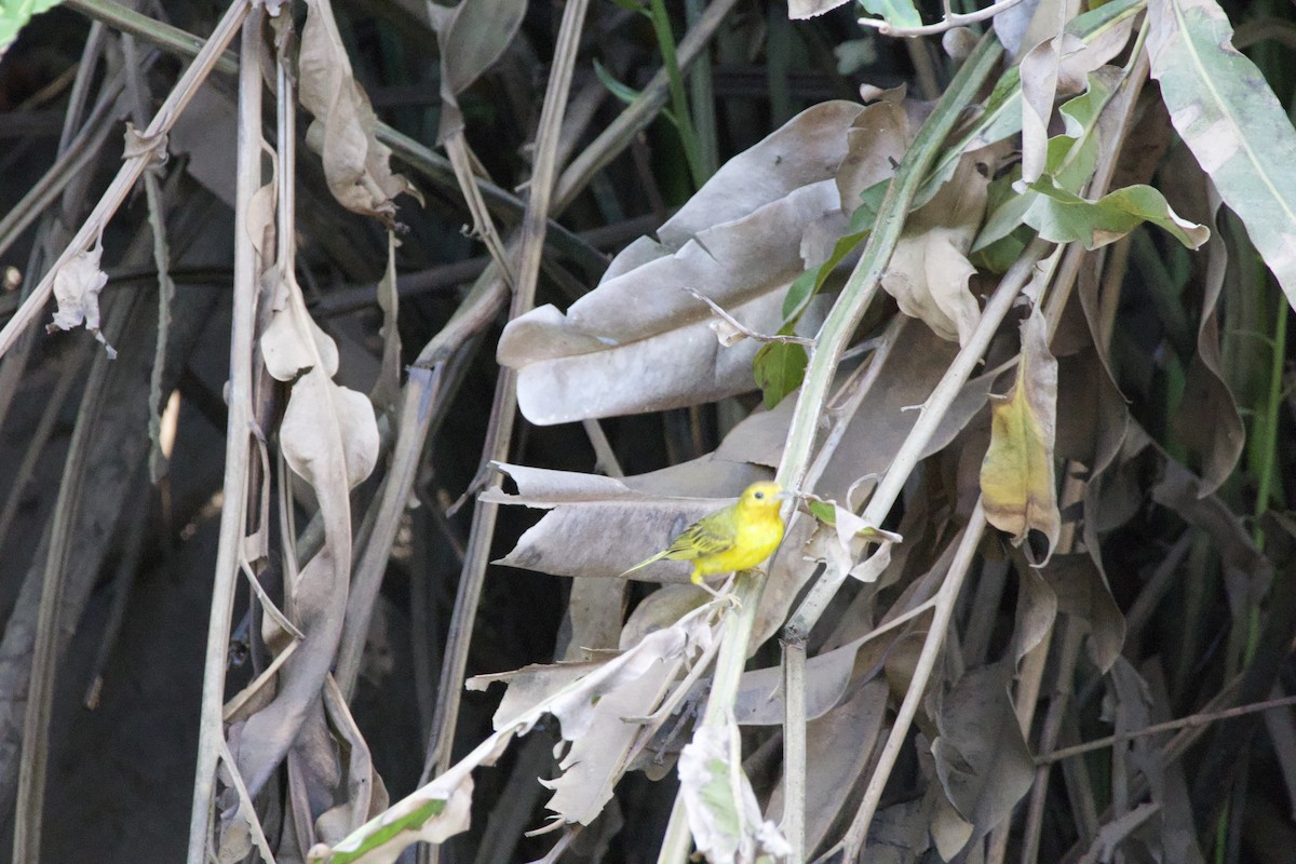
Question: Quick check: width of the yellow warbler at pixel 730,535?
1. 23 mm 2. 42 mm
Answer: 2

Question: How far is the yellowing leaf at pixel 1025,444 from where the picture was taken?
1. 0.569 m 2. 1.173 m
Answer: 2

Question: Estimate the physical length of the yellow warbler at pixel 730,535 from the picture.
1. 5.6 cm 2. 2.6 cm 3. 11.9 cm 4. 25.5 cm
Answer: 3

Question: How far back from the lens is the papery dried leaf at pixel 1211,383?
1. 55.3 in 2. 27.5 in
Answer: 1

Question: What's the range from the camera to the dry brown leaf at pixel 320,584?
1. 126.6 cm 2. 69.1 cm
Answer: 1

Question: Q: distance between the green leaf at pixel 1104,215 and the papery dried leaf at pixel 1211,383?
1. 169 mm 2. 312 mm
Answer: 2

